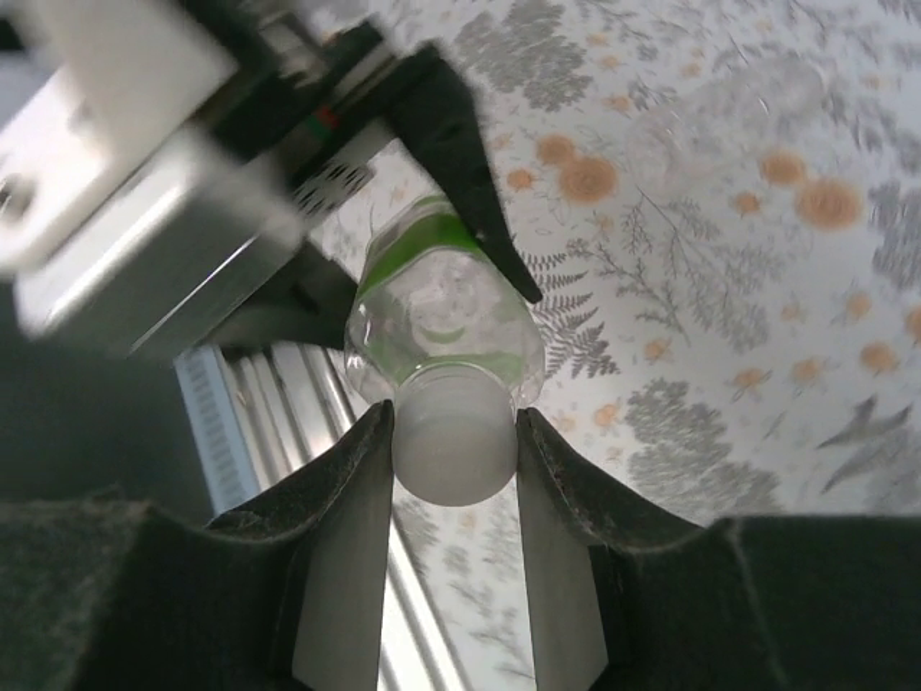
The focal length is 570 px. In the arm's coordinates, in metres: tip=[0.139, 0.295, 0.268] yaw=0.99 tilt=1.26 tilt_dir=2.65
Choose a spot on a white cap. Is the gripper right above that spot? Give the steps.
White cap: pixel (455, 432)
Where the gripper would land: (456, 416)
Offset right in the image ≈ 0.003 m
Offset up in the image ≈ -0.008 m
Image right, in the arm's axes = (cos(yaw), sin(yaw)) = (cos(0.99), sin(0.99)) = (0.549, 0.836)
Image up, in the arm's axes = (-sin(yaw), cos(yaw)) = (-0.836, 0.549)
Move = offset right × image right + offset up × image up = 0.003 × (0.549, 0.836) + (-0.008) × (-0.836, 0.549) = (0.008, -0.002) m
Goal = tip + move = (0.139, 0.295) + (0.008, -0.002) = (0.147, 0.293) m
Length of the move = √(0.008² + (-0.002)²) = 0.008 m
Lined up (within 0.02 m)? 0.008 < 0.02, so yes
